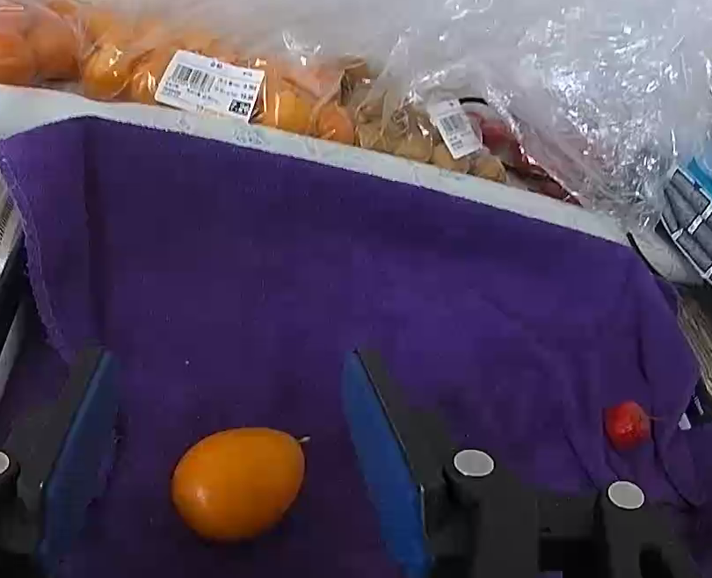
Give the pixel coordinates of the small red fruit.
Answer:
(627, 424)

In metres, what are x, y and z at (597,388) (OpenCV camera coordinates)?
(0.124, 0.052, 0.252)

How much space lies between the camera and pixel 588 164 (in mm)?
339

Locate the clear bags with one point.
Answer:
(203, 69)

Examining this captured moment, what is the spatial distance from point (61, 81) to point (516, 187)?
0.957 feet

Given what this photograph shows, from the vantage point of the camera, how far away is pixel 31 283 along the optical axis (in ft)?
0.52

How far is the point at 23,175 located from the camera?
0.539 ft

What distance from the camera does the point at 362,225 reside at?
254 millimetres

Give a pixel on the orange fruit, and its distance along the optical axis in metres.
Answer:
(240, 484), 0.135 metres

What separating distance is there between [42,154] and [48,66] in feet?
0.40

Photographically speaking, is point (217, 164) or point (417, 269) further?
point (417, 269)

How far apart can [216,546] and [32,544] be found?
9.4cm

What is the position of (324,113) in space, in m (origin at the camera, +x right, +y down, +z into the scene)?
(-0.016, -0.100, 0.299)

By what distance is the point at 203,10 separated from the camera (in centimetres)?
29.5

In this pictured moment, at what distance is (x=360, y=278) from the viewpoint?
0.807 feet

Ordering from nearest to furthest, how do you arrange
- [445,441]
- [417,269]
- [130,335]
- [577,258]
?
[445,441], [130,335], [417,269], [577,258]

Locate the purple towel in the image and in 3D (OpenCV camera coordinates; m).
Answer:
(327, 281), at (-0.012, -0.003, 0.236)

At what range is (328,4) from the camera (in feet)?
1.05

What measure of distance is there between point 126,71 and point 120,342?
0.592 feet

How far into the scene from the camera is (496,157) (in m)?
0.35

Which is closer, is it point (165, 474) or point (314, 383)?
point (165, 474)
